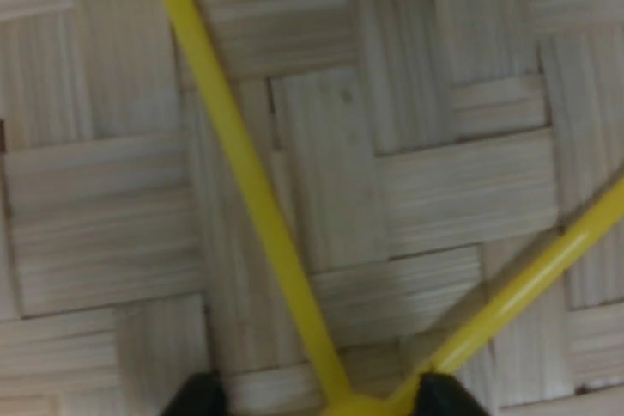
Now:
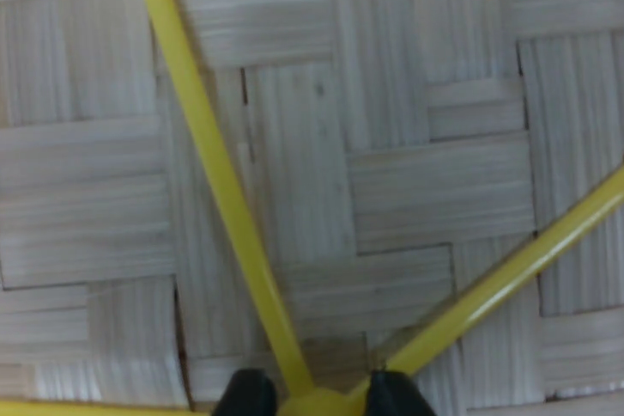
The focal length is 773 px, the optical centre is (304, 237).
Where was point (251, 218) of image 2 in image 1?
moved
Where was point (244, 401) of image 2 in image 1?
on the gripper
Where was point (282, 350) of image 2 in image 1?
moved
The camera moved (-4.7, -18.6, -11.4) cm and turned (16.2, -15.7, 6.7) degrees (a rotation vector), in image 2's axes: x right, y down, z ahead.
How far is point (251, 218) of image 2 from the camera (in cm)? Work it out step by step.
In image 1: it moved, so can't triangulate
Depth by eye ~ 12.2 cm
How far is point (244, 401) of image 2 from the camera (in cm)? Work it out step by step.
In image 1: it moves with the camera, so can't triangulate
Depth by eye ~ 10.3 cm
